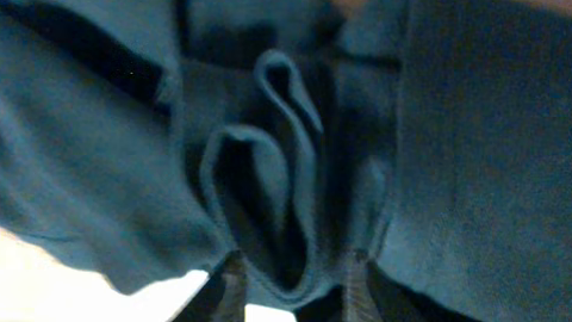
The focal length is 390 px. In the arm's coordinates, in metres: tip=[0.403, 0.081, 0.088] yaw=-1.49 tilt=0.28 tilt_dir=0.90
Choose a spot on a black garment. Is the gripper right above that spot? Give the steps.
Black garment: at (440, 134)
Going straight down, the gripper lands at: (323, 209)
Gap right in the image ~ 0.038 m
Gap up in the image ~ 0.026 m
Image right, in the arm's axes = (cos(yaw), sin(yaw)) = (cos(-1.49), sin(-1.49)) = (0.081, -0.997)
Image up, in the arm's axes = (-sin(yaw), cos(yaw)) = (0.997, 0.081)
Move = gap right * image right + gap up * image up = 0.038 * (0.081, -0.997) + 0.026 * (0.997, 0.081) = (0.029, -0.036) m
New position = tip + move = (0.403, 0.081) + (0.029, -0.036) = (0.432, 0.045) m
Distance to move = sqrt(0.029**2 + (-0.036)**2) = 0.046 m
Lined up (within 0.02 m)? 0.046 >= 0.02, so no
